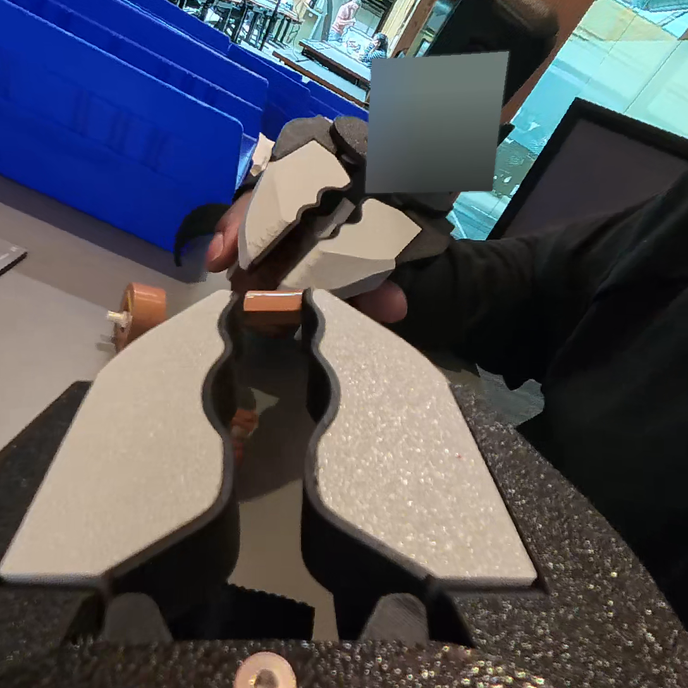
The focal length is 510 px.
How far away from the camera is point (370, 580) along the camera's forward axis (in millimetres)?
69

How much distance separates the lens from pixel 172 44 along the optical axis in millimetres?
432

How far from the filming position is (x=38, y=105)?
27.3cm

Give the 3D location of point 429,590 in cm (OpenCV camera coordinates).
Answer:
(0.9, 3.0, 6.4)

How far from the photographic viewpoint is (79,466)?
0.072 metres

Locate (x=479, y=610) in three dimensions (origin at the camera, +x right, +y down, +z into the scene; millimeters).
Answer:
(15, 31, 63)

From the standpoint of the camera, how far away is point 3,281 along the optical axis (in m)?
0.232

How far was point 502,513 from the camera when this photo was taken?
0.245 ft

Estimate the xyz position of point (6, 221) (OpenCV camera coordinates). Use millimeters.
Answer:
(-198, -72, 270)

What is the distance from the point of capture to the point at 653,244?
0.343 meters

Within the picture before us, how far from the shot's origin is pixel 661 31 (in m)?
4.170

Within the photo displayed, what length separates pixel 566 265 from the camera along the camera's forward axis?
0.416 meters
